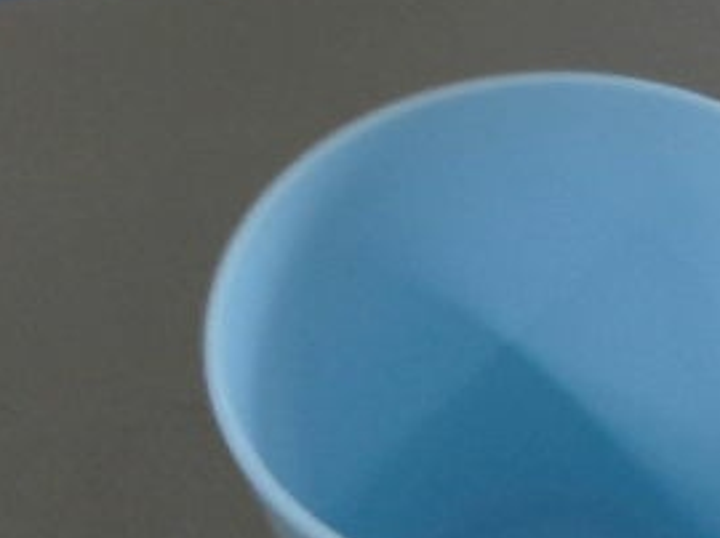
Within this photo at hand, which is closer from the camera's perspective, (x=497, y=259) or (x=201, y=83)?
(x=497, y=259)

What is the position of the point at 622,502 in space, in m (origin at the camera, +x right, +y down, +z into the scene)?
(0.042, 0.037, 0.196)

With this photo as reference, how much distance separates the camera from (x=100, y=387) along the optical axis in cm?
24.3

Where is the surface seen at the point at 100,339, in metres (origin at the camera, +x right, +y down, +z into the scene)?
(-0.051, 0.014, 0.251)

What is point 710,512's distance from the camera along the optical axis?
18.2cm

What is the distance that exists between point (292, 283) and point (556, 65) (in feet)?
0.511

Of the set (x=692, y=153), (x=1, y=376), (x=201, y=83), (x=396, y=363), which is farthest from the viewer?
(x=201, y=83)

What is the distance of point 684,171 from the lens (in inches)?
6.29

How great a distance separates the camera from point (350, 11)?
318mm

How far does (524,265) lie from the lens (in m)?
0.176

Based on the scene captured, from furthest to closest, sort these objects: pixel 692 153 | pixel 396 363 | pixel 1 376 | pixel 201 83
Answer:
pixel 201 83 → pixel 1 376 → pixel 396 363 → pixel 692 153

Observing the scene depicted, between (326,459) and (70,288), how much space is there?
10.6 centimetres

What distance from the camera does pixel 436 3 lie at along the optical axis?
0.316m

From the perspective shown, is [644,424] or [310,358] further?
[644,424]

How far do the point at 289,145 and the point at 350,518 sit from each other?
4.81 inches

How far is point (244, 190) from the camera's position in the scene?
276 millimetres

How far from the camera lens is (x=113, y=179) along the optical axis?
283mm

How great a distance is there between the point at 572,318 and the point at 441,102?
0.041 m

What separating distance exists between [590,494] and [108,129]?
0.499ft

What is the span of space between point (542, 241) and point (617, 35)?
5.61 inches

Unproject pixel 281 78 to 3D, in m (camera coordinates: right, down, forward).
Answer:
(-0.019, -0.046, 0.302)

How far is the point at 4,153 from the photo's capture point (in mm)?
293
